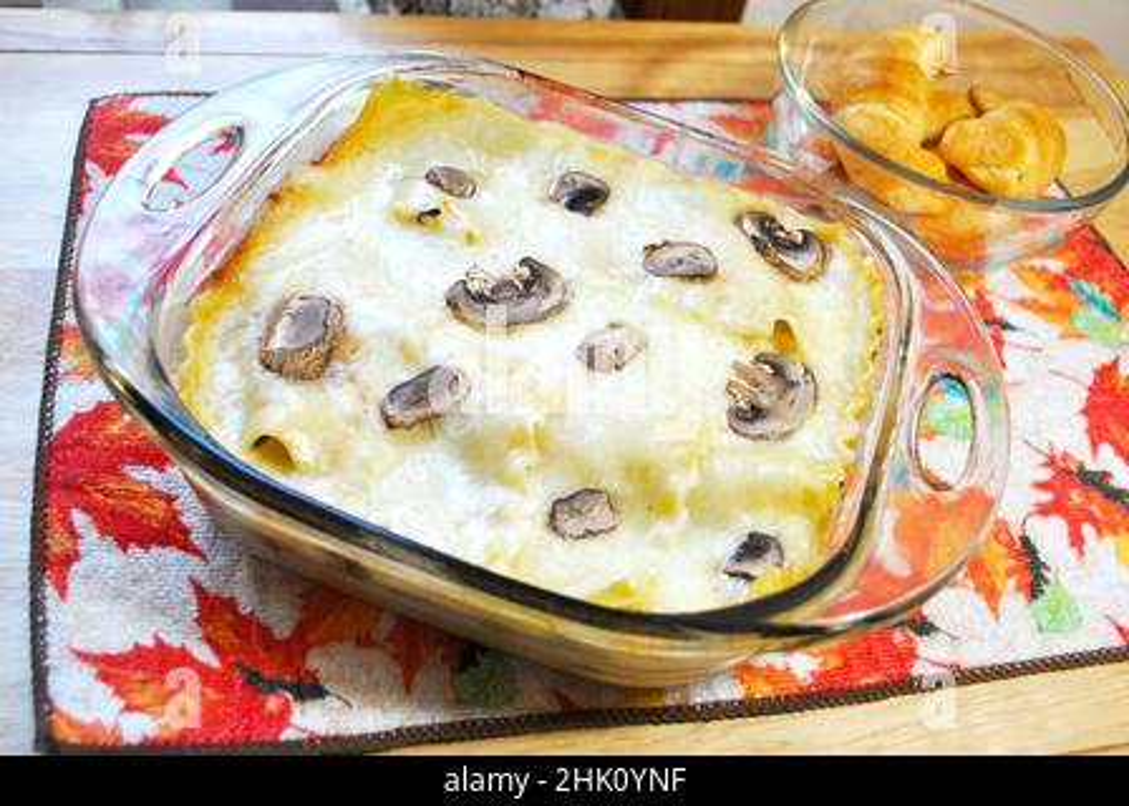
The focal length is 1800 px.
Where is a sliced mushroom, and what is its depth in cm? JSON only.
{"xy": [507, 295], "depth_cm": 70.8}
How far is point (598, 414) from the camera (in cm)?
67.3
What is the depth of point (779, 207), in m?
0.780
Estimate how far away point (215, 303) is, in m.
0.686
